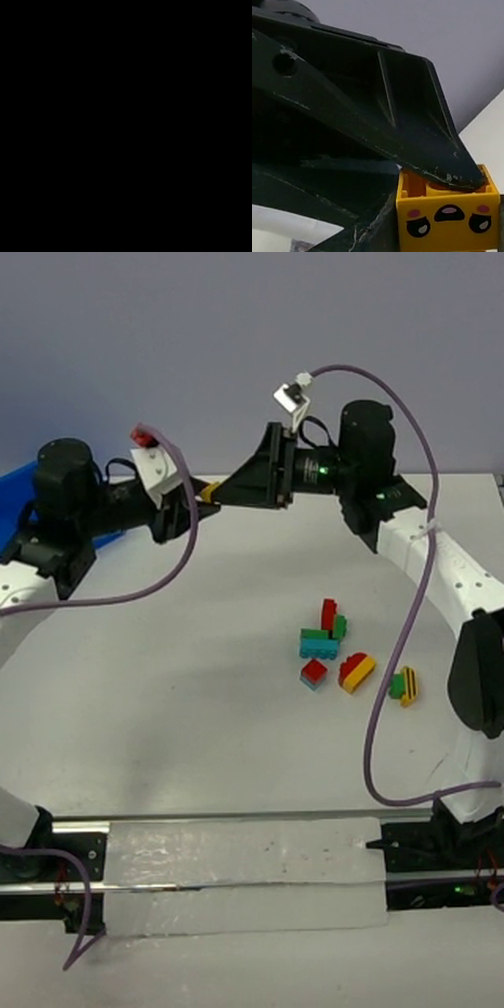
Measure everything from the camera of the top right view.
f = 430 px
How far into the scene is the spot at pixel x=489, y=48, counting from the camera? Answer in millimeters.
Approximately 743 mm
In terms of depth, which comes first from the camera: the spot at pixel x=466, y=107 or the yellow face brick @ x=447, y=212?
The yellow face brick @ x=447, y=212
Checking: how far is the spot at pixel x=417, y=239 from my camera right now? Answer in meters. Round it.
Approximately 0.14 m
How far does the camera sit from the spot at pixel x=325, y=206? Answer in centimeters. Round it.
Approximately 17 cm
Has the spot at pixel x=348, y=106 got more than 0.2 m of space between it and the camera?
No
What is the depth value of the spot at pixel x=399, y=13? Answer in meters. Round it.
Approximately 0.71 m
